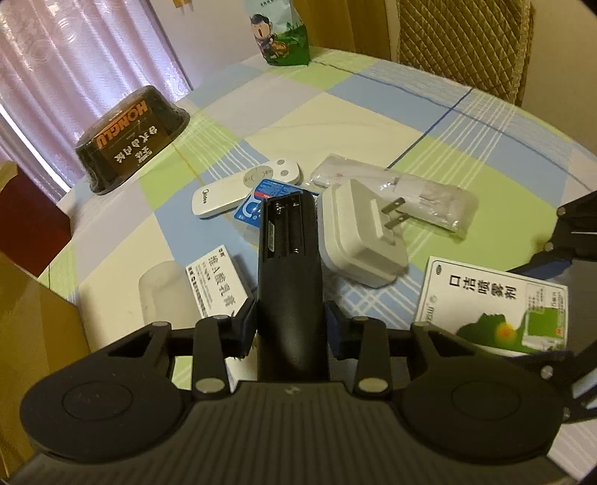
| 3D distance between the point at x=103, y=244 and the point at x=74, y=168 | 116 cm |
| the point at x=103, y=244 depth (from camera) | 31 cm |
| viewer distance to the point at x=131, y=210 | 32 cm |
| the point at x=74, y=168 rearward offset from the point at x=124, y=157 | 67 cm |
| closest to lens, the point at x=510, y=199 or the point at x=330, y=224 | the point at x=330, y=224 |
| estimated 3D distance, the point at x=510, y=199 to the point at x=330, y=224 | 19 cm |
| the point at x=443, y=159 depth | 25 cm |
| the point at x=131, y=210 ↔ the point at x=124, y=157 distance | 10 cm |
